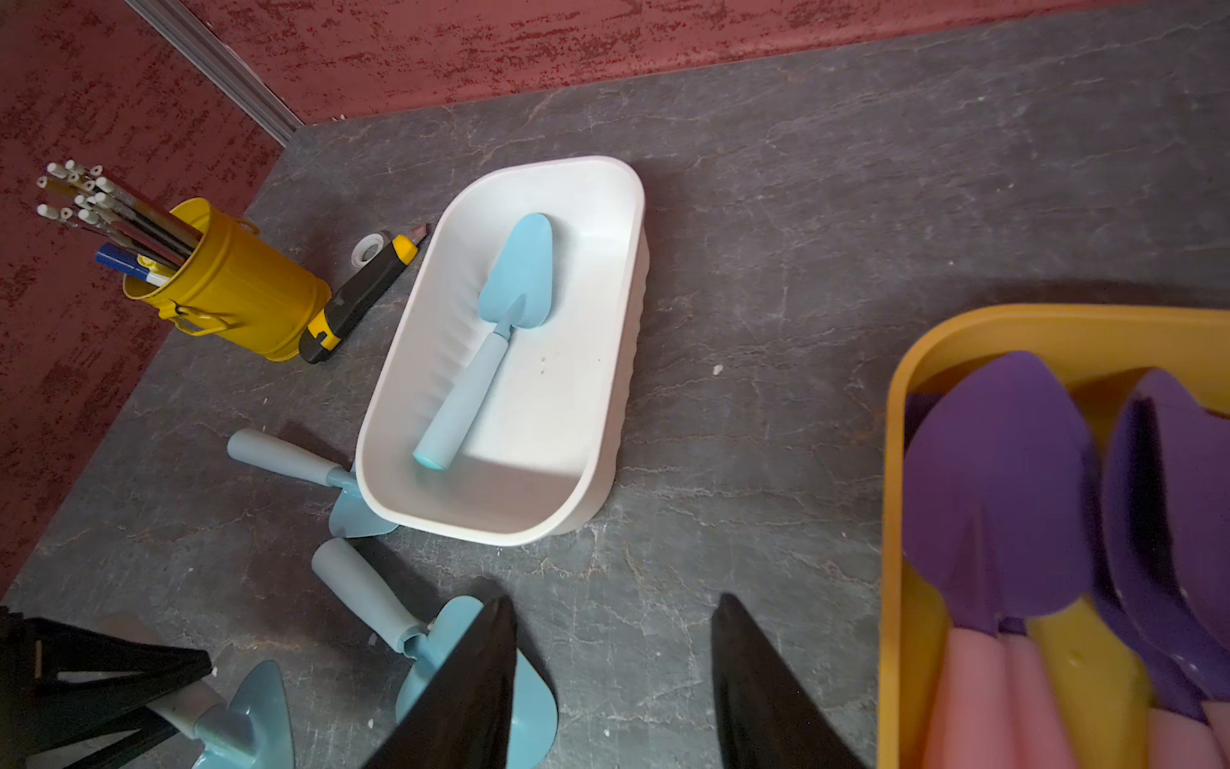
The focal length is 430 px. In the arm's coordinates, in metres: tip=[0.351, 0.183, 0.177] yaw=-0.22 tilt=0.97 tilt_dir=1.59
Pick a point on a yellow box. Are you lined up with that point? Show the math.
Yellow box: at (1065, 325)
Spot straight below the gripper: (709, 617)
Gap right in the picture ≈ 0.164 m
Gap up in the picture ≈ 0.102 m
Picture right, in the arm's axes = (cos(yaw), sin(yaw)) = (cos(-0.22), sin(-0.22)) = (0.976, -0.218)
Picture up, in the arm's axes = (-sin(yaw), cos(yaw)) = (0.218, 0.976)
Move = gap right · picture right + gap up · picture up = 0.164 · (0.976, -0.218) + 0.102 · (0.218, 0.976) = (0.182, 0.064) m
New position = tip + move = (0.351, 0.183) + (0.182, 0.064) = (0.533, 0.247) m
Length of the move = √(0.182² + 0.064²) = 0.193 m
Lined up (within 0.02 m)? 0.193 ≥ 0.02, so no
